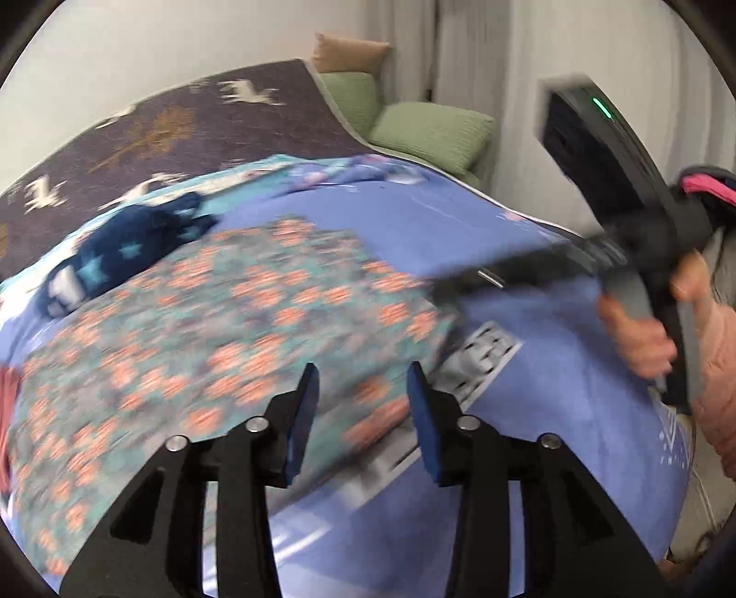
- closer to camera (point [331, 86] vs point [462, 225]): Point [462, 225]
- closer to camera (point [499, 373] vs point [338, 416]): Point [338, 416]
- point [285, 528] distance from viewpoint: 4 inches
